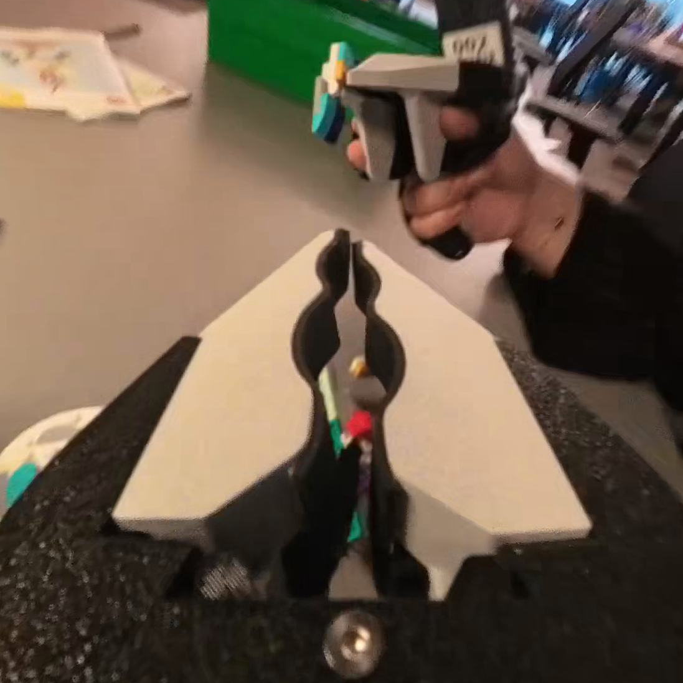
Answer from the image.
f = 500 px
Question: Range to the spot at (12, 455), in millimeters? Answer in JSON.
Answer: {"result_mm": 187}

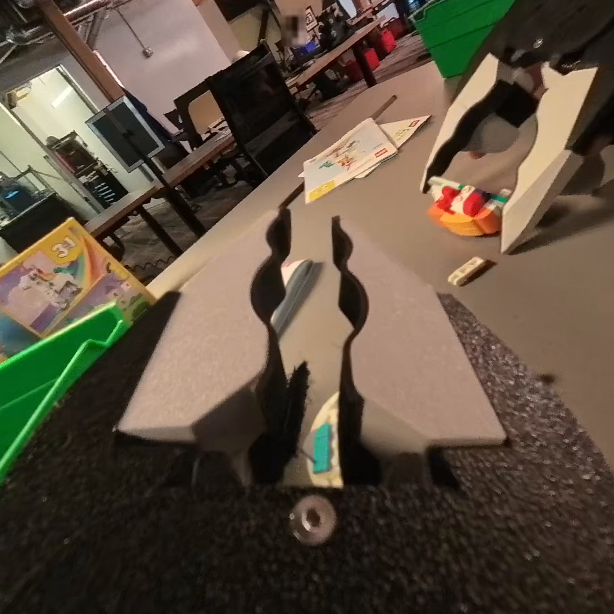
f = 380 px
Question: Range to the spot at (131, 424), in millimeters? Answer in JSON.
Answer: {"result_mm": 68}

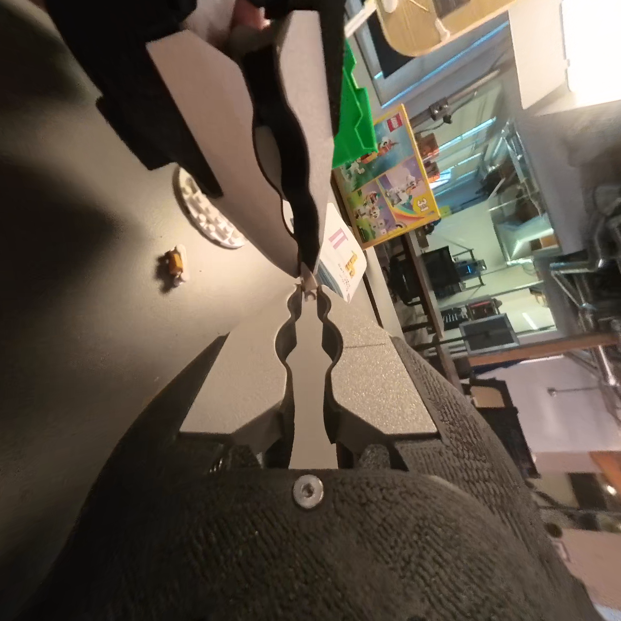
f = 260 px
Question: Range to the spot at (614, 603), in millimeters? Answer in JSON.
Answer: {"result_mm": 3894}

